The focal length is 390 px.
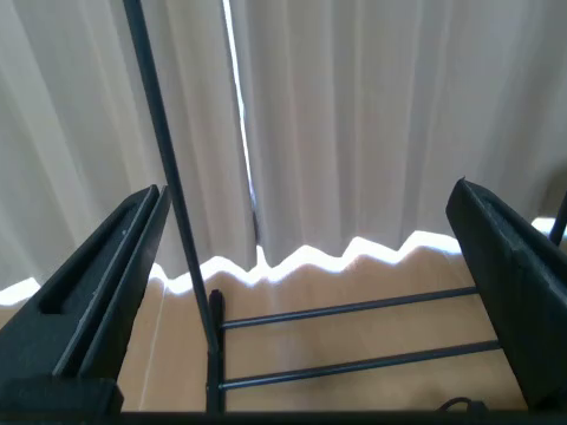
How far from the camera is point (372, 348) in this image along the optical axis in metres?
0.923

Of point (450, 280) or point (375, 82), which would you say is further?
point (450, 280)

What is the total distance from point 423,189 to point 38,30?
878mm

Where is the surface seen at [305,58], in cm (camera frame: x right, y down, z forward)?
(4.1, -29.6, 73.7)

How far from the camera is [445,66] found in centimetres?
78.7

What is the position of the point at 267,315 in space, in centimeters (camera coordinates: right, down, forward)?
(-4.3, 27.0, 100.4)

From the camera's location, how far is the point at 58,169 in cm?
85.4

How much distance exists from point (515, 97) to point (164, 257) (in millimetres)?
919

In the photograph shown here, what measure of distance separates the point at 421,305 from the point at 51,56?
1022 mm

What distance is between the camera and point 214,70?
756 mm

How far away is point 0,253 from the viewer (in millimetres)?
976

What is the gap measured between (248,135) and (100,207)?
400 mm

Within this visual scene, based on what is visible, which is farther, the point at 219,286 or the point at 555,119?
the point at 219,286

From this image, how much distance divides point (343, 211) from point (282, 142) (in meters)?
0.254

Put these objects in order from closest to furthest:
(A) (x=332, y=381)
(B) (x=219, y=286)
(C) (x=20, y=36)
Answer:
(C) (x=20, y=36), (A) (x=332, y=381), (B) (x=219, y=286)

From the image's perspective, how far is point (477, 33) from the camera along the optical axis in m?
0.753

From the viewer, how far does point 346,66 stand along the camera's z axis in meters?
0.767

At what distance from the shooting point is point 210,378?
86.0 cm

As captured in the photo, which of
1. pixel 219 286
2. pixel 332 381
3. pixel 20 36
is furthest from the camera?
pixel 219 286

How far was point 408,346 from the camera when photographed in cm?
92.1

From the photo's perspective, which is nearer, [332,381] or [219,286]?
[332,381]

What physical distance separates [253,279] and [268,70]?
57.8cm

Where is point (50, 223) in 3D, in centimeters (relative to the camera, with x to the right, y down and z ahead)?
(-56.8, 2.7, 92.3)
